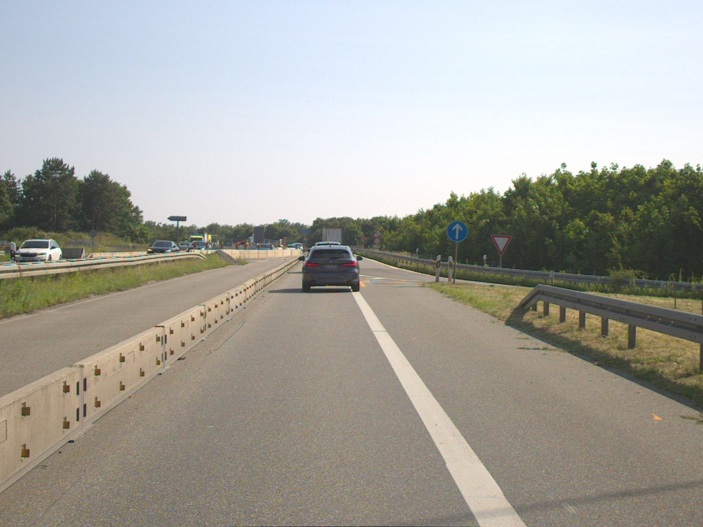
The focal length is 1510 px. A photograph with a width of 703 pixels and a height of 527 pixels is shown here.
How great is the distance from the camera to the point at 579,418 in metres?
13.1

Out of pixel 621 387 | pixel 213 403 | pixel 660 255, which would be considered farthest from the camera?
pixel 660 255

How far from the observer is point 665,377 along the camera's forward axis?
54.8ft

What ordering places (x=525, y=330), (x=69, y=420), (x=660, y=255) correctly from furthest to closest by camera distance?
1. (x=660, y=255)
2. (x=525, y=330)
3. (x=69, y=420)

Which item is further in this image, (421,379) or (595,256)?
(595,256)

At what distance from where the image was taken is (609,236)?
74913mm

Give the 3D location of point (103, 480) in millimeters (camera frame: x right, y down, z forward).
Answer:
(-1544, 1341, 9350)

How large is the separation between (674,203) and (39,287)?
138ft

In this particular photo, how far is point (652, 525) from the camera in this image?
820cm

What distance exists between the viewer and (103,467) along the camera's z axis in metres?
9.92

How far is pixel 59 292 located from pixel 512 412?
24164 millimetres

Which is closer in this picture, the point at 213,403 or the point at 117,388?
the point at 117,388

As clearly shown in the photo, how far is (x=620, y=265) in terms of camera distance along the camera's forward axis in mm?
71425

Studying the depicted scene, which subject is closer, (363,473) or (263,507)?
(263,507)

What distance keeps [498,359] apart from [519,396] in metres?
4.76

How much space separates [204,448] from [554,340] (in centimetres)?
1321

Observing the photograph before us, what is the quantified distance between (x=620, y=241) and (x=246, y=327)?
48.4 meters

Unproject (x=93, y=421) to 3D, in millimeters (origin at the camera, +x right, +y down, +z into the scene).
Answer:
(-2011, 1227, 11740)

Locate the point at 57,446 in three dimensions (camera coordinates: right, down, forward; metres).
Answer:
(-1.99, 1.23, 10.20)

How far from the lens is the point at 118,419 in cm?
1267

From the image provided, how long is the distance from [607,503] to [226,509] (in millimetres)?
2198

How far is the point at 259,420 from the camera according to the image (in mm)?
12766

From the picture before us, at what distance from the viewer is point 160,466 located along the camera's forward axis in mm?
10041
